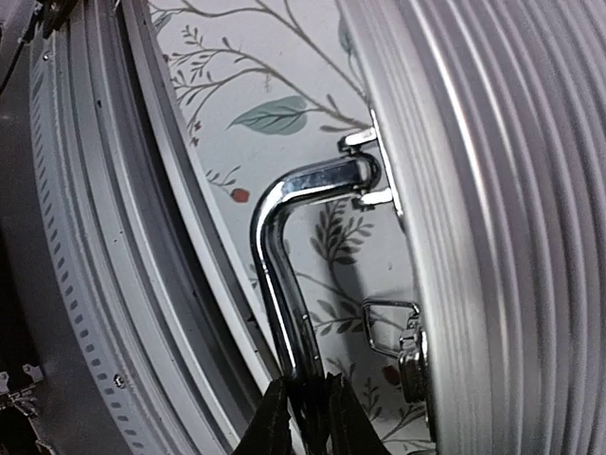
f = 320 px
The estimated depth of pixel (142,116) from the camera is 151mm.
The range from the camera to pixel (211,17) is 124mm.
Pixel (63,175) appears at a camera distance of 181mm.
Comparing how far pixel (355,92) and pixel (201,80) are from the camera, the nearer is pixel (355,92).
Pixel (355,92) lies at a distance from pixel (63,175) of about 202mm.
